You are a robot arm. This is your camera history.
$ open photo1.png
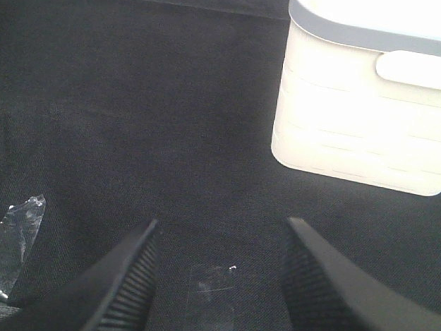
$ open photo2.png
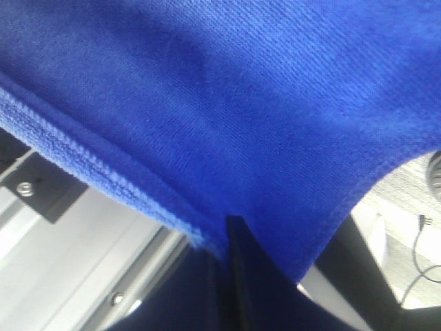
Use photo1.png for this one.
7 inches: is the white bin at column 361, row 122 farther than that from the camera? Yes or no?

Yes

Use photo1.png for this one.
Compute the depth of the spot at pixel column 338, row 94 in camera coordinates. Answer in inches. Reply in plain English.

Roughly 12.7 inches.

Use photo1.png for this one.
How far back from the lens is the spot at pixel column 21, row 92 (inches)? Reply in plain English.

Around 18.7 inches.

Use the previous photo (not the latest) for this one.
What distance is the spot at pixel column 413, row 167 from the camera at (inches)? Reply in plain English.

That's 15.1 inches.

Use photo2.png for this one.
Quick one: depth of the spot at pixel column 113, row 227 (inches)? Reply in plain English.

Roughly 12.2 inches.

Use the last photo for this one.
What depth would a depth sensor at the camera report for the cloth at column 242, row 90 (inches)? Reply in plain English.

Looks like 5.1 inches.

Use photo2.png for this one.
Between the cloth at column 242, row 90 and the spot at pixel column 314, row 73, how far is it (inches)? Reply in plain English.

roughly 1.0 inches

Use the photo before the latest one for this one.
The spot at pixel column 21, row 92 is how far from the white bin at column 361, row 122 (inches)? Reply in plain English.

~16.8 inches

